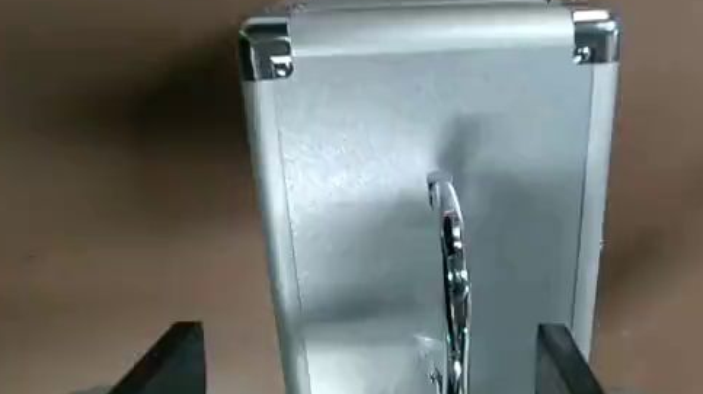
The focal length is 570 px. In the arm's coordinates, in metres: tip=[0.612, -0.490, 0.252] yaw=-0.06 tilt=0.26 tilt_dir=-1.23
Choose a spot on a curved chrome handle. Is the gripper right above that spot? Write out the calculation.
Curved chrome handle: pixel (454, 380)
Going straight down, the gripper lands at: (366, 193)
Gap right in the picture: about 0.032 m
Gap up in the picture: about -0.071 m
Picture right, in the arm's axes = (cos(yaw), sin(yaw)) = (cos(-0.06), sin(-0.06)) = (0.998, -0.060)
Picture up, in the arm's axes = (-sin(yaw), cos(yaw)) = (0.060, 0.998)
Move = gap right * picture right + gap up * picture up = 0.032 * (0.998, -0.060) + (-0.071) * (0.060, 0.998) = (0.028, -0.073) m
Goal = tip + move = (0.612, -0.490) + (0.028, -0.073) = (0.640, -0.563) m
Distance to move = sqrt(0.028^2 + (-0.073)^2) = 0.078 m
Lined up (within 0.02 m)? 0.078 >= 0.02, so no
